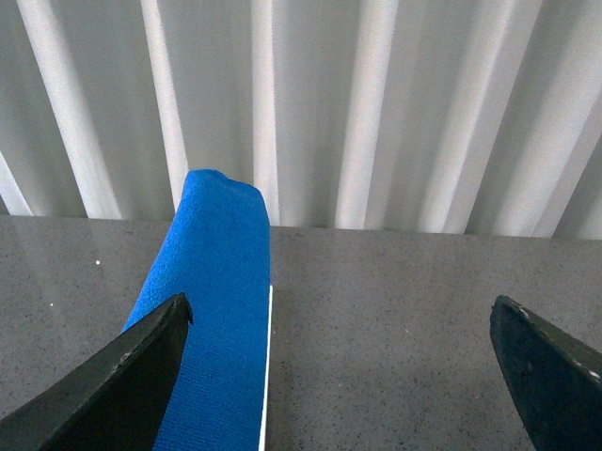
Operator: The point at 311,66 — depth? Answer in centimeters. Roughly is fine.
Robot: Around 53 centimeters
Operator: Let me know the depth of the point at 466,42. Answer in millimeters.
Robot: Around 512 millimeters
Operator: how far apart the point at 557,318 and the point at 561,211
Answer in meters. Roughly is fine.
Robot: Around 0.24 meters
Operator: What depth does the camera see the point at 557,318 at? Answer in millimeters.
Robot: Around 493 millimeters
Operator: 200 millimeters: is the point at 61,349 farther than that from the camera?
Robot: Yep
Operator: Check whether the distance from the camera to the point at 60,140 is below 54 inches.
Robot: Yep
